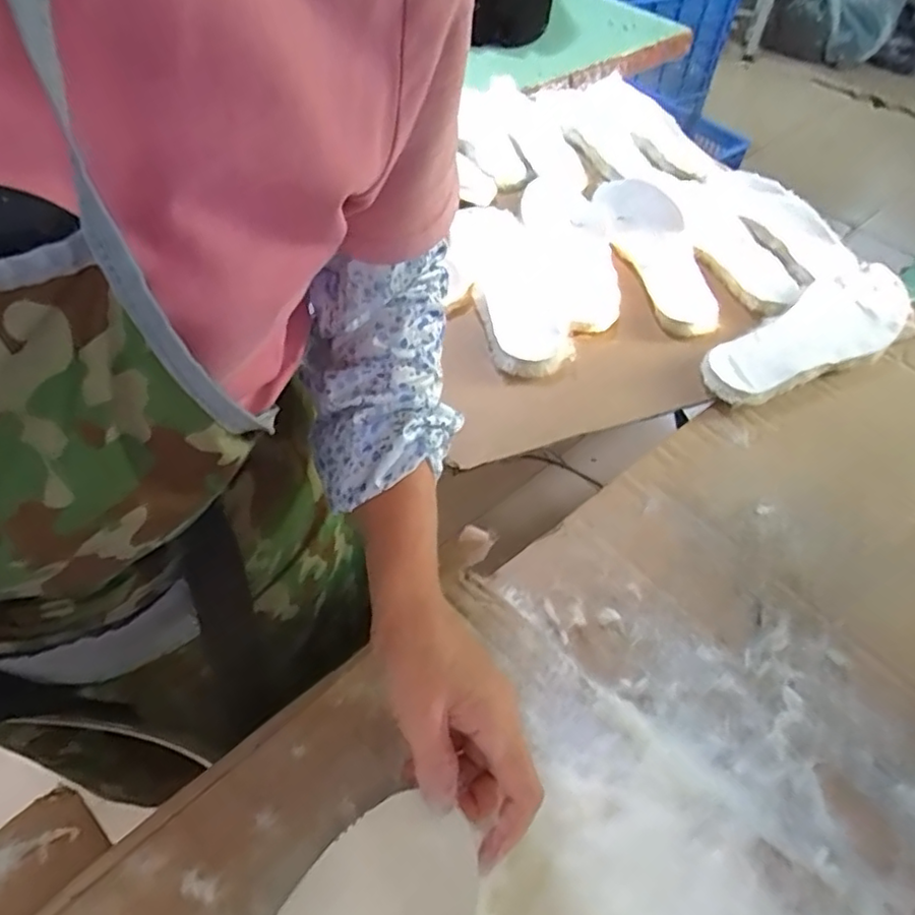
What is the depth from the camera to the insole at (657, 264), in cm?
70.6
